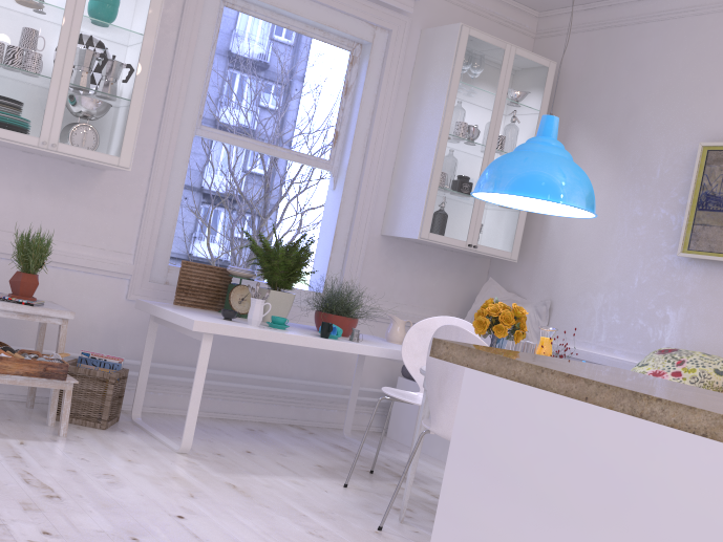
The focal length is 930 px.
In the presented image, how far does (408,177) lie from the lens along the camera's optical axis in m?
5.71

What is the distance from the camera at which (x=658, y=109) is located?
5.43 metres

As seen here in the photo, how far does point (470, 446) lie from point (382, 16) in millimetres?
4145

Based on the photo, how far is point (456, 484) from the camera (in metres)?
2.04

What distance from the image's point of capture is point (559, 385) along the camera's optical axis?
184cm

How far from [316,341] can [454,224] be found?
5.12ft

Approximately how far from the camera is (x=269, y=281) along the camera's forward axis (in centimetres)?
486

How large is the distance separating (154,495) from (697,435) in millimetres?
2373

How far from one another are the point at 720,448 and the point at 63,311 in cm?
332

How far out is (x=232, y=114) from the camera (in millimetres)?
5374

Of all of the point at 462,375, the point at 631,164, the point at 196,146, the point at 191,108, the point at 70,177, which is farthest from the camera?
the point at 196,146

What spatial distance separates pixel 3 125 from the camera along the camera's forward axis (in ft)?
13.7

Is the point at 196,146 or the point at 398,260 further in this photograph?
the point at 196,146

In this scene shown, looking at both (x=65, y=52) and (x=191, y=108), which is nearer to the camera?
(x=65, y=52)

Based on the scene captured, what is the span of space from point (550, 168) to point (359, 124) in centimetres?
202

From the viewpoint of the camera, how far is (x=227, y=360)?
535 cm

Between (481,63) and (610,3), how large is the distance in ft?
3.02

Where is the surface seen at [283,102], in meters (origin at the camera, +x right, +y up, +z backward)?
(-0.46, 1.00, -5.55)

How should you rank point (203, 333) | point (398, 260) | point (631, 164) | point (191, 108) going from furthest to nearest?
1. point (398, 260)
2. point (631, 164)
3. point (191, 108)
4. point (203, 333)

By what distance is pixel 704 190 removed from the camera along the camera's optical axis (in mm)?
5004

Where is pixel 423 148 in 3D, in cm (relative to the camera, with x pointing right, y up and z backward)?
(37, 74, -564)

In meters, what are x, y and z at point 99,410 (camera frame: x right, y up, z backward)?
(-1.25, -0.66, -4.40)
